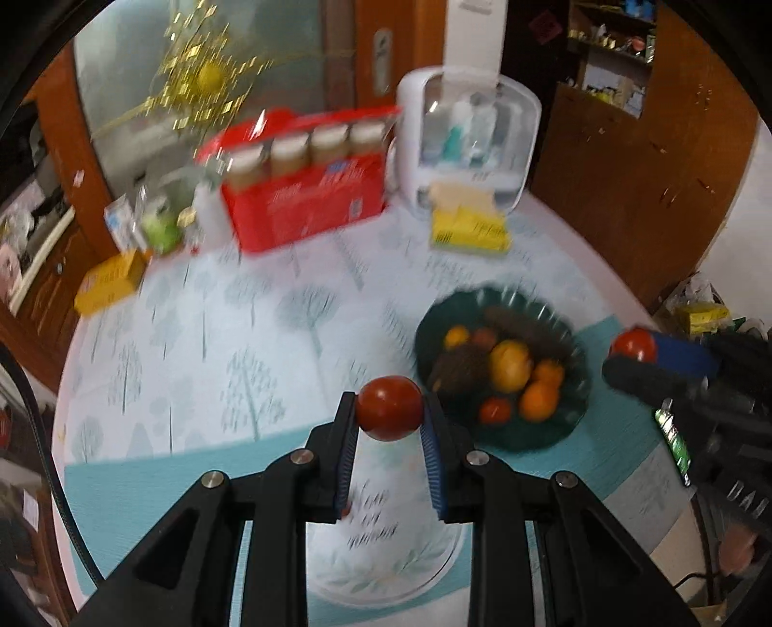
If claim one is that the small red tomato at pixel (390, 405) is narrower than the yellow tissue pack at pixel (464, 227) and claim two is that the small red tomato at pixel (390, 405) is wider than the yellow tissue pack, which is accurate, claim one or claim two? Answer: claim one
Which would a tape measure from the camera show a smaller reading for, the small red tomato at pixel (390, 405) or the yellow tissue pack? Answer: the small red tomato
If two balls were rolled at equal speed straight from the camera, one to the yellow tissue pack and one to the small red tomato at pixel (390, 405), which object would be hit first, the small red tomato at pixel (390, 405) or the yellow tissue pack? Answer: the small red tomato
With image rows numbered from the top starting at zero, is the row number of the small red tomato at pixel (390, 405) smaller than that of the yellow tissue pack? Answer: no
